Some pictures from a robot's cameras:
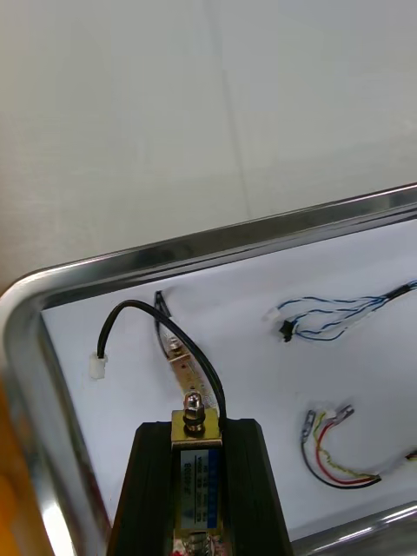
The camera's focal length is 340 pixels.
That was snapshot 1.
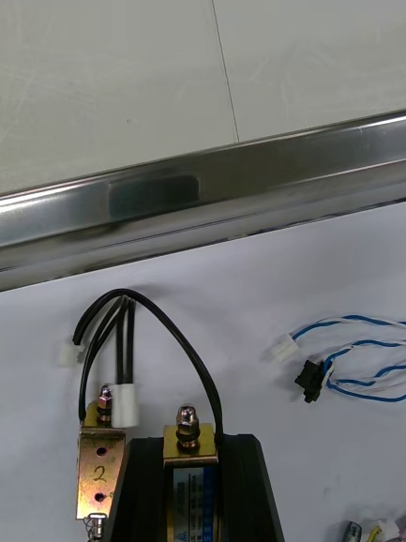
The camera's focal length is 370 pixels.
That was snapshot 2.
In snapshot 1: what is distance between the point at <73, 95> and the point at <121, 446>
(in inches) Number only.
8.3

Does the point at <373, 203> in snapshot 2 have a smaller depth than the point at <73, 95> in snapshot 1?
Yes

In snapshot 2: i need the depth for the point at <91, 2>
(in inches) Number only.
4.1

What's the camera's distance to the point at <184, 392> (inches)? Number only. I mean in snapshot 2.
4.8

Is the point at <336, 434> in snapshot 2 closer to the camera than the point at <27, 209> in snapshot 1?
Yes

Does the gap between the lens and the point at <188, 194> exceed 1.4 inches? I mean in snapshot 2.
Yes

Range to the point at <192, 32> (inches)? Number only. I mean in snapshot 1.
7.6

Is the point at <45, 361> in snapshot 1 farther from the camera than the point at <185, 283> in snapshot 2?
Yes

